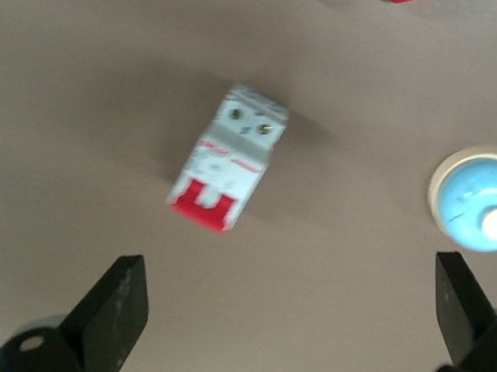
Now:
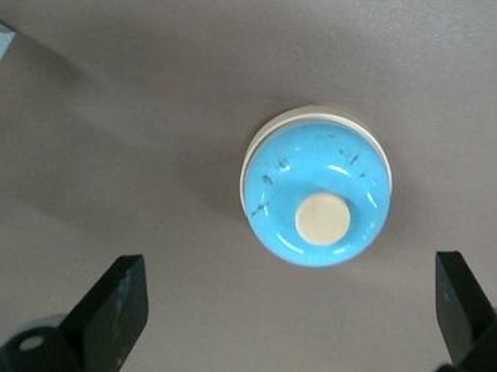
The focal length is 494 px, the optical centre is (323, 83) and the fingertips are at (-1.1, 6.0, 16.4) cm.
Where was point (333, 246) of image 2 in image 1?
out of view
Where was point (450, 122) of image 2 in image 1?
out of view
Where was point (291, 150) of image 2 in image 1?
[474, 181]
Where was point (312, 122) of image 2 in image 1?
[481, 160]
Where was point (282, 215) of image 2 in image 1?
[472, 221]
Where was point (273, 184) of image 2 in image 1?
[465, 203]
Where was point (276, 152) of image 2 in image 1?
[464, 183]
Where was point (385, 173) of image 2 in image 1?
out of view
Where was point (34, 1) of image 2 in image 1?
[300, 89]
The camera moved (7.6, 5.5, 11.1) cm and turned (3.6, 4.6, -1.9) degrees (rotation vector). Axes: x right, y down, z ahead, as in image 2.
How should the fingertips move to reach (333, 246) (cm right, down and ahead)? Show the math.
Match in image 1: out of view, so can't triangulate
Depth: about 18.5 cm
Right of the camera = (x - centre x) * depth / focal length = (333 - 323) * 18.5 / 494 = 0.4 cm
Down from the camera = (y - centre y) * depth / focal length = (246 - 83) * 18.5 / 494 = 6.1 cm
From the fingertips = (right, down, depth) - fingertips = (0.4, 6.1, 18.5) - (-1.1, 6.0, 16.4) = (1.5, 0.1, 2.1) cm
Is that point where the fingertips would close? no
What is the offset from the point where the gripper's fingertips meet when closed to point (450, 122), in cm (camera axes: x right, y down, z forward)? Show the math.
Match in image 1: out of view, so can't triangulate
Depth: about 21.6 cm
Right of the camera = (x - centre x) * depth / focal length = (450 - 323) * 21.6 / 494 = 5.6 cm
Down from the camera = (y - centre y) * depth / focal length = (122 - 83) * 21.6 / 494 = 1.7 cm
From the fingertips = (right, down, depth) - fingertips = (5.6, 1.7, 21.6) - (-1.1, 6.0, 16.4) = (6.7, -4.3, 5.2) cm
Is that point where the fingertips would close? no
